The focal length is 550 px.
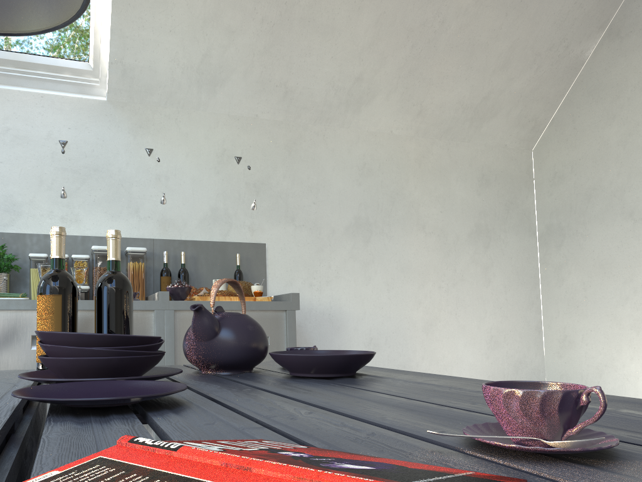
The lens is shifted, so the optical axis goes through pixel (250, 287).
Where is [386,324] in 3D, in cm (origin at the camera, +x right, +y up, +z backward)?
(98, -27, -403)

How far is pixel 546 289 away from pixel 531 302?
0.51 ft

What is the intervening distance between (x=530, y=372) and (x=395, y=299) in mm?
1362

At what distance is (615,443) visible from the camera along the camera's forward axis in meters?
0.42

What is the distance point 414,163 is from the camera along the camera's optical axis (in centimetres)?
422

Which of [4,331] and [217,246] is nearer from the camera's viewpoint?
[4,331]

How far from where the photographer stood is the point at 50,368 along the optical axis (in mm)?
959

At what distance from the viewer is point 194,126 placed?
368 cm

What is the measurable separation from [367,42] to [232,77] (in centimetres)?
93

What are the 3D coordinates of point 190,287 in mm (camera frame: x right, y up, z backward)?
(-349, 1, -3070)

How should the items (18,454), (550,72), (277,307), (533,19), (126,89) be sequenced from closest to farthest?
1. (18,454)
2. (277,307)
3. (126,89)
4. (533,19)
5. (550,72)

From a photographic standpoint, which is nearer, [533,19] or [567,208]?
[533,19]

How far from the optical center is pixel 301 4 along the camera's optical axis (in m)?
3.38

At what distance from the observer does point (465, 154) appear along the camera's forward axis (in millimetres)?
4383

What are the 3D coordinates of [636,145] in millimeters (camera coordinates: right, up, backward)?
(2638, 976, -3759)

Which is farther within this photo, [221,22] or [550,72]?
[550,72]

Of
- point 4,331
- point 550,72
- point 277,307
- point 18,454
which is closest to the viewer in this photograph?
point 18,454

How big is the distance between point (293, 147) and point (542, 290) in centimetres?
239

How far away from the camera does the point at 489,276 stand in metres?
4.37

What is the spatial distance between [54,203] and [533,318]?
375cm

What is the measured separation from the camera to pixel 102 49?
338cm

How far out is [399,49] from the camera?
372cm

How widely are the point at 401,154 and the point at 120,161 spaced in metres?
2.11
